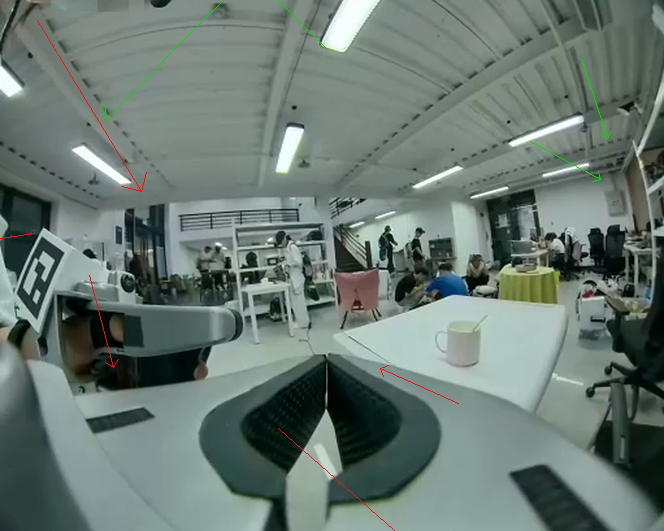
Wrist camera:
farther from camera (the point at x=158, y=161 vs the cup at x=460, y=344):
point at x=158, y=161
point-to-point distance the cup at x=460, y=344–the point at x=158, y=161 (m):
4.2
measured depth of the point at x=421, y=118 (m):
2.2
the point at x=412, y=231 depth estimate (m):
5.1
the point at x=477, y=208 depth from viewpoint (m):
4.9
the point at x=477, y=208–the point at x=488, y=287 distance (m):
3.1
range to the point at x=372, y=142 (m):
3.0
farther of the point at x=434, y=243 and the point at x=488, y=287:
point at x=434, y=243
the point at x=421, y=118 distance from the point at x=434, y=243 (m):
3.6
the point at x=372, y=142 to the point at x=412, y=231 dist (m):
2.8
